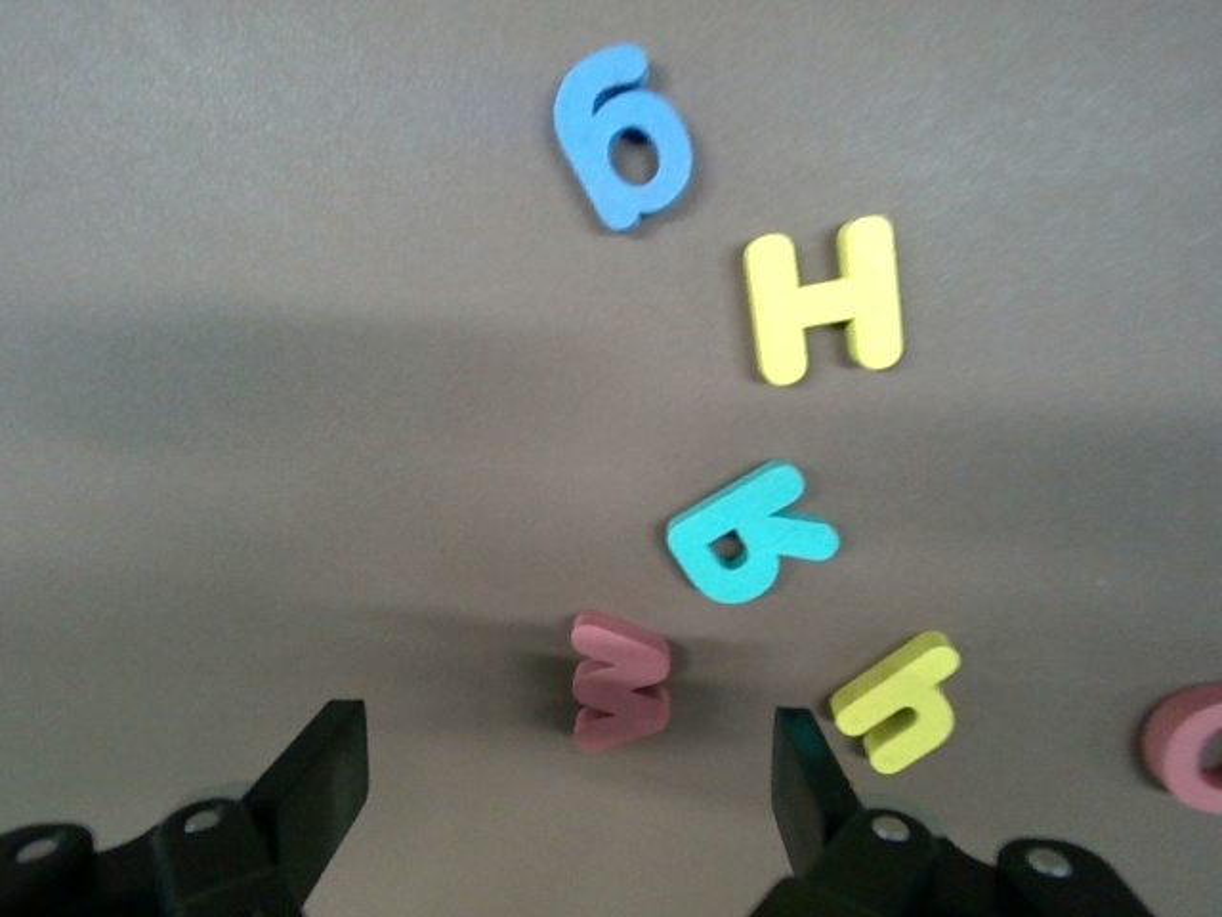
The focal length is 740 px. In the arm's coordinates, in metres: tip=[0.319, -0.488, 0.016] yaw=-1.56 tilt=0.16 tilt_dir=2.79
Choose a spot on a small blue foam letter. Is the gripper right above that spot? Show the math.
Small blue foam letter: at (604, 104)
Where the gripper would land: (580, 695)
Error right in the image ≈ 0.009 m
Error up in the image ≈ 0.136 m
Image right, in the arm's axes = (cos(yaw), sin(yaw)) = (cos(-1.56), sin(-1.56)) = (0.011, -1.000)
Image up, in the arm's axes = (-sin(yaw), cos(yaw)) = (1.000, 0.011)
Move = error right × image right + error up × image up = 0.009 × (0.011, -1.000) + 0.136 × (1.000, 0.011) = (0.136, -0.008) m
Goal = tip + move = (0.319, -0.488) + (0.136, -0.008) = (0.455, -0.496) m
Distance to move = √(0.136² + (-0.008)²) = 0.136 m
Lined up (within 0.02 m)? 0.136 ≥ 0.02, so no
